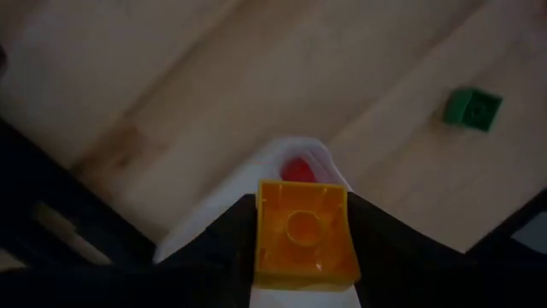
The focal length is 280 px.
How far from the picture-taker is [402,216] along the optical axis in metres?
0.290

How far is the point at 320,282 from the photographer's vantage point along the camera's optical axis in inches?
3.33

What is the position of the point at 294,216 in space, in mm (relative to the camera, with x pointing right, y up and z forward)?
(6, -19, 89)

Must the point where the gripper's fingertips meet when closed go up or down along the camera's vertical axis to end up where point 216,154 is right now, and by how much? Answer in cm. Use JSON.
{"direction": "up", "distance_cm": 2.1}

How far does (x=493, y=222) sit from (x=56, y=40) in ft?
1.499

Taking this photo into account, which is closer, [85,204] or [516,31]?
[85,204]

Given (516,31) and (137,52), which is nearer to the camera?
(137,52)

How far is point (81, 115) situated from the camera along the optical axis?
23.1 cm

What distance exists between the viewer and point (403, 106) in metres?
0.262

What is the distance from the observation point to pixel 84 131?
0.234 metres

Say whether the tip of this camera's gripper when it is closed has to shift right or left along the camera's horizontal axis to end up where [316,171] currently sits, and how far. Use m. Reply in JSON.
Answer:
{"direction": "right", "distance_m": 0.030}

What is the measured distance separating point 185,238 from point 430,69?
0.281 meters

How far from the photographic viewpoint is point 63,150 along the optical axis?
235 mm

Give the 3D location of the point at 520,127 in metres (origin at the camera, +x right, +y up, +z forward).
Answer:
(0.253, 0.030, 0.282)

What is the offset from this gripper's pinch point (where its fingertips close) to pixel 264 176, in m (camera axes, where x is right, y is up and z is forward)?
(-0.020, 0.000, 0.152)

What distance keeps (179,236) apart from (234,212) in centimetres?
20.8

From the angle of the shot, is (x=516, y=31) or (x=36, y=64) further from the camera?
(x=516, y=31)

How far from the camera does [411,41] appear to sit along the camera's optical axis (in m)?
0.248

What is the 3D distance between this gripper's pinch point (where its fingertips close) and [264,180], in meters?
0.022

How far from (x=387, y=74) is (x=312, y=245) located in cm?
21.6

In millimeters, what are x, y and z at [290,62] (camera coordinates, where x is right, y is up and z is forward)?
(13, 82, 240)

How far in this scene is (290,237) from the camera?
8.6 cm

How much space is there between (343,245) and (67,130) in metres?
0.250

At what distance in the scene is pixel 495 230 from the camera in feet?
1.013

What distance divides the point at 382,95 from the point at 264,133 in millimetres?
115
